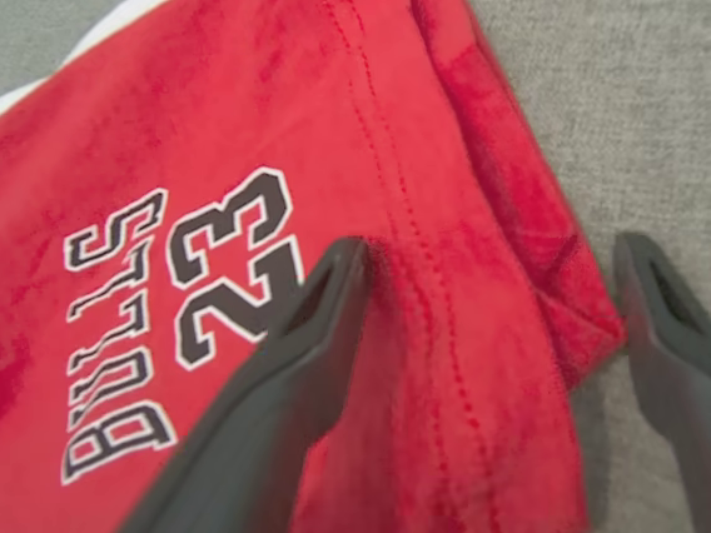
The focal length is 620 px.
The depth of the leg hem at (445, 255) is 9.8 cm.
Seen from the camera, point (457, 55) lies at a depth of 11.0 cm.
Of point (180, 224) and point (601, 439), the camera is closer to point (601, 439).
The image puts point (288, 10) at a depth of 13.9 cm.
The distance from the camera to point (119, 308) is 14.0 cm.
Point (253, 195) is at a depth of 12.8 cm.
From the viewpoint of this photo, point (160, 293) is 13.3 cm away.
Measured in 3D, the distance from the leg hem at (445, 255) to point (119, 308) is 7.6 cm.
